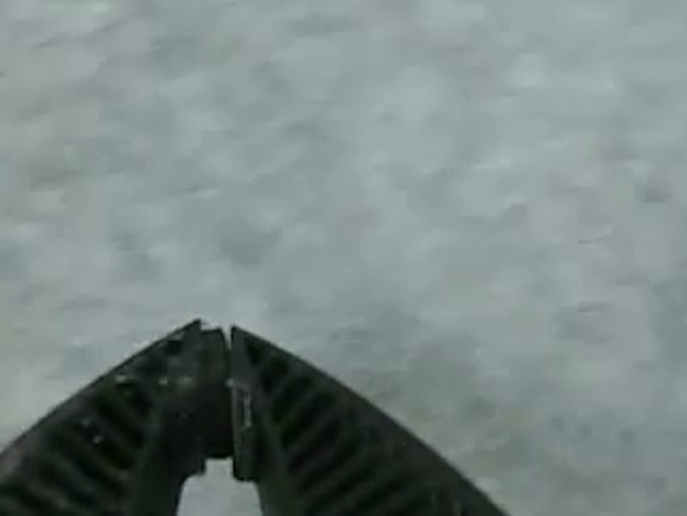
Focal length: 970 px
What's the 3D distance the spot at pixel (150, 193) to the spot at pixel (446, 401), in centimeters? 6.5 centimeters
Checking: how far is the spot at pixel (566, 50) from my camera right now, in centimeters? 19.1 centimeters
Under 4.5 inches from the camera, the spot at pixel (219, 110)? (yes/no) no
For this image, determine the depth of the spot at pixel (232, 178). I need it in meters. 0.171 meters
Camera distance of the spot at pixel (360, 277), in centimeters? 17.6 centimeters
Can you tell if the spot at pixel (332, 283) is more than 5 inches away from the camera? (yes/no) yes
